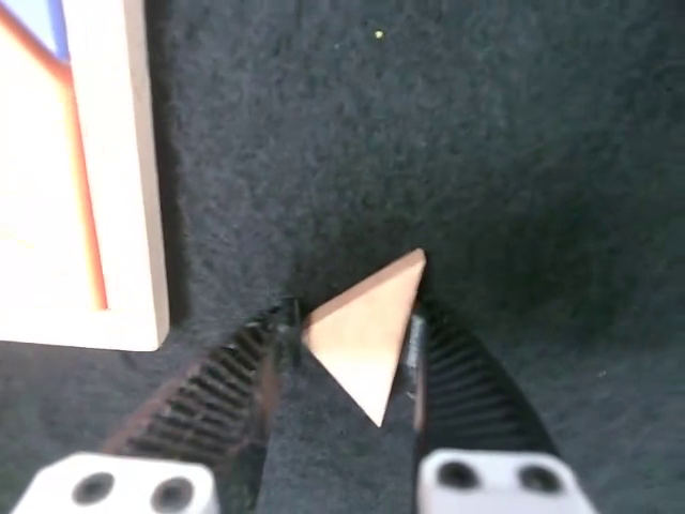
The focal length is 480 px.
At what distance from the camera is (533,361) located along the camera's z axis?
0.119m

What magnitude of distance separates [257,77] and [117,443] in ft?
0.229

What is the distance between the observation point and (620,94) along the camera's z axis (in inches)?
3.52

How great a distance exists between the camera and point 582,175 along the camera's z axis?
9.7cm

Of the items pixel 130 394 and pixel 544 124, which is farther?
pixel 130 394

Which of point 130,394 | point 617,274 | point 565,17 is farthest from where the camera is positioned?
point 130,394

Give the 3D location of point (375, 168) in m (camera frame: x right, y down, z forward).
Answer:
(0.008, -0.016, 0.098)

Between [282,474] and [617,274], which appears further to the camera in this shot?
[282,474]

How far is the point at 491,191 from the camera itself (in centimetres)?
9.9

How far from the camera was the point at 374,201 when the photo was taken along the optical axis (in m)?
0.102

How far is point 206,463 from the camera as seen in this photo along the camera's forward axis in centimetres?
8.0

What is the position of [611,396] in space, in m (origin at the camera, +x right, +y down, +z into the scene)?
(0.069, 0.037, 0.123)

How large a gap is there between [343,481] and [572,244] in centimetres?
9.3

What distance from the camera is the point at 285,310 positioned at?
11.3 centimetres

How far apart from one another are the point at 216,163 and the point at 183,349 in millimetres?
51

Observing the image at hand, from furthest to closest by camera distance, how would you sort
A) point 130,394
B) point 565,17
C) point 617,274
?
1. point 130,394
2. point 617,274
3. point 565,17

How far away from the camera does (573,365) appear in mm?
119

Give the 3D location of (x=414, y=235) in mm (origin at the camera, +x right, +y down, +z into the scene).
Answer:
(17, -3, 105)

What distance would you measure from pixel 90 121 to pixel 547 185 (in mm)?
90

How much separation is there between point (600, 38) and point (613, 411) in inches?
3.61

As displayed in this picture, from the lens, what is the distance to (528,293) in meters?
0.110

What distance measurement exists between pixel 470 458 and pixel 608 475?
0.278 ft
